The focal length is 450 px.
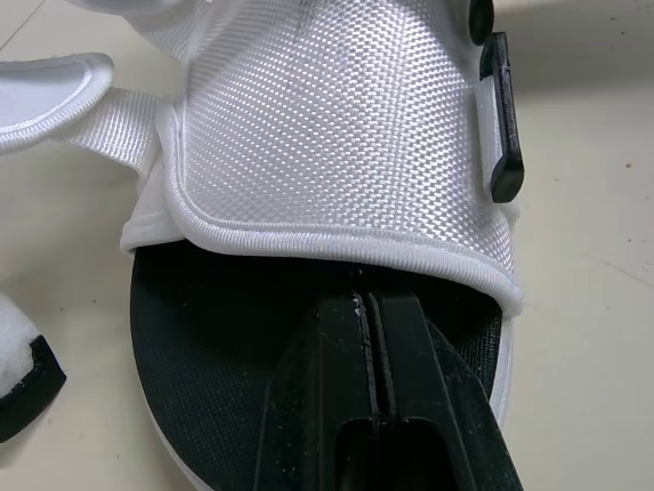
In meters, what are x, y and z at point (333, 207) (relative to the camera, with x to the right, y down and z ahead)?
(0.001, -0.007, 0.083)

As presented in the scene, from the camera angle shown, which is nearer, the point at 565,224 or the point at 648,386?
the point at 648,386

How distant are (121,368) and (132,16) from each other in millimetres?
94

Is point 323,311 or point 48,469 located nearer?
point 323,311

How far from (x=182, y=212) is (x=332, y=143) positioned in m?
0.035

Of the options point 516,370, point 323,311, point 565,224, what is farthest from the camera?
point 565,224

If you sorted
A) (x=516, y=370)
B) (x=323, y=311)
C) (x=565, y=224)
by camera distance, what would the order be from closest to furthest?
(x=323, y=311), (x=516, y=370), (x=565, y=224)

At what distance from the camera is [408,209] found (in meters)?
0.083

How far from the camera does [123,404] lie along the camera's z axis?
11.1 cm

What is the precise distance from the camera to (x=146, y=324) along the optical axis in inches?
4.31

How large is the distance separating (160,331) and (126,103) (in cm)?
6.5

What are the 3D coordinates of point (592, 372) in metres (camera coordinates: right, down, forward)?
(0.057, 0.027, 0.096)

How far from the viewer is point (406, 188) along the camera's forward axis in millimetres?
85

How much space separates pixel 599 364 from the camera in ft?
0.318

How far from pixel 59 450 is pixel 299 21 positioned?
0.117 m

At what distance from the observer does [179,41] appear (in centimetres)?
12.3

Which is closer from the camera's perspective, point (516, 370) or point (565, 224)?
point (516, 370)

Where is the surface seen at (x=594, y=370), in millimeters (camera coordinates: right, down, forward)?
(57, 27, 96)

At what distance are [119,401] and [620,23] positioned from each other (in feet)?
0.710

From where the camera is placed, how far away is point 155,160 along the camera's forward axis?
12.2 centimetres

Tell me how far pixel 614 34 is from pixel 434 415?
7.00 inches

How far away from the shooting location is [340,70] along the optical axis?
9.3cm

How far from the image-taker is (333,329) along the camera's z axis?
0.071 meters
